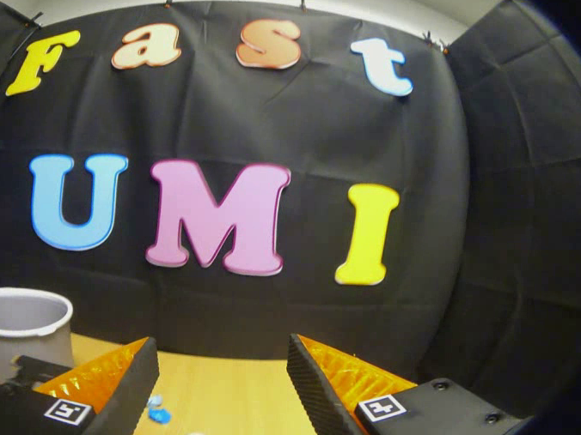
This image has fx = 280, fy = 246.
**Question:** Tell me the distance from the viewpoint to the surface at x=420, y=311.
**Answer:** 796 millimeters

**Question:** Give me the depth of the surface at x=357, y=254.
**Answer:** 738 millimeters

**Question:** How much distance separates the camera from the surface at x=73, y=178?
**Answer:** 553 millimeters

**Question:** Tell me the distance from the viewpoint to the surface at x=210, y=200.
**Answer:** 647 millimeters

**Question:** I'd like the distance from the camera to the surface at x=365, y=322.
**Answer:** 760 millimeters

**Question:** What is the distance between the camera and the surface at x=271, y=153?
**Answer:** 679 millimeters

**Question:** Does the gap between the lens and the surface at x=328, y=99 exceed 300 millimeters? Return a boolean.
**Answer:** true

